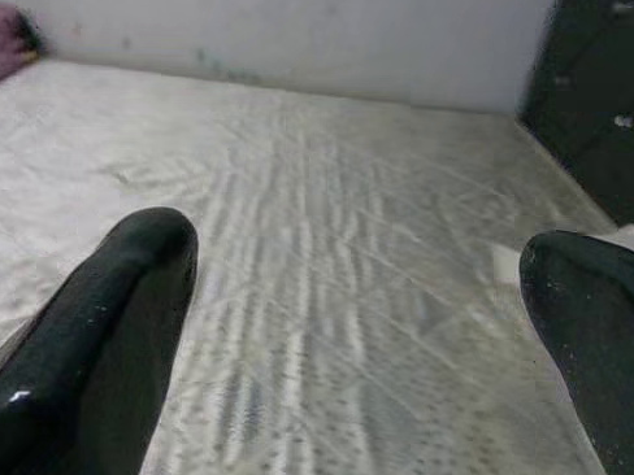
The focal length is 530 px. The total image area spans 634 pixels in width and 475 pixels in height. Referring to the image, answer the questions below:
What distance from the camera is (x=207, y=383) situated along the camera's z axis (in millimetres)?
556

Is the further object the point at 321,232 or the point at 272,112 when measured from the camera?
the point at 272,112

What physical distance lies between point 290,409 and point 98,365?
50.6 cm

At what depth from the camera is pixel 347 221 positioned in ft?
2.812

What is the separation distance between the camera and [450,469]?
1.680 feet

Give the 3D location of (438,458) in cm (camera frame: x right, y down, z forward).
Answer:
(11.9, 21.6, 51.9)

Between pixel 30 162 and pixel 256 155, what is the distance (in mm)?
384

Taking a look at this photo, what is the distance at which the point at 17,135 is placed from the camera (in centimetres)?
95.2

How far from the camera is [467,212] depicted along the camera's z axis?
0.936 m

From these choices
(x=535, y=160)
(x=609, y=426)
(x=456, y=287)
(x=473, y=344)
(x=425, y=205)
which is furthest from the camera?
(x=535, y=160)

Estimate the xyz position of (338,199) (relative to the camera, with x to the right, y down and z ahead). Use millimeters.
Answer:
(37, -67, 909)

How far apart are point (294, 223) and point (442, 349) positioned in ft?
1.007

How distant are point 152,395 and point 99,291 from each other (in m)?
0.023

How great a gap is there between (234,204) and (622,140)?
713 mm

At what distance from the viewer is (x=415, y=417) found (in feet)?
1.824

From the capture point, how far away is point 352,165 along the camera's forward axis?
1.028 m

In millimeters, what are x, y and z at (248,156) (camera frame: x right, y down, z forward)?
(-130, -155, 999)

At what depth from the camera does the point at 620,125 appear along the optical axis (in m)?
0.954

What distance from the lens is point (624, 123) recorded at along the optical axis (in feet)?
3.090

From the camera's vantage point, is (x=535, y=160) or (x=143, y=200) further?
(x=535, y=160)

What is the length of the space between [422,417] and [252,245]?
340 mm

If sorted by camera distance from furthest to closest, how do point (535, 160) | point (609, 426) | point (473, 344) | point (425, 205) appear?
point (535, 160) → point (425, 205) → point (473, 344) → point (609, 426)

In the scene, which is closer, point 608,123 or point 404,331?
point 404,331
